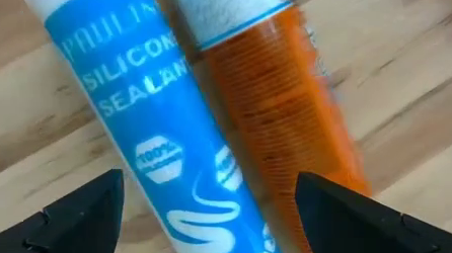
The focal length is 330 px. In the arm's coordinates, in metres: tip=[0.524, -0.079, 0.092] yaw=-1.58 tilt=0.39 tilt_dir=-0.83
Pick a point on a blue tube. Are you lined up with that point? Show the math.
Blue tube: at (109, 31)
Spot straight below the gripper: (202, 178)
Offset right in the image ≈ -0.033 m
Offset up in the image ≈ 0.052 m
Image right, in the arm's axes = (cos(yaw), sin(yaw)) = (cos(-1.58), sin(-1.58)) = (-0.009, -1.000)
Image up, in the arm's axes = (-sin(yaw), cos(yaw)) = (1.000, -0.009)
Move = offset right × image right + offset up × image up = -0.033 × (-0.009, -1.000) + 0.052 × (1.000, -0.009) = (0.052, 0.033) m
New position = tip + move = (0.524, -0.079) + (0.052, 0.033) = (0.576, -0.046) m
Distance to move = √(0.052² + 0.033²) = 0.062 m
Lined up (within 0.02 m)? 0.062 ≥ 0.02, so no
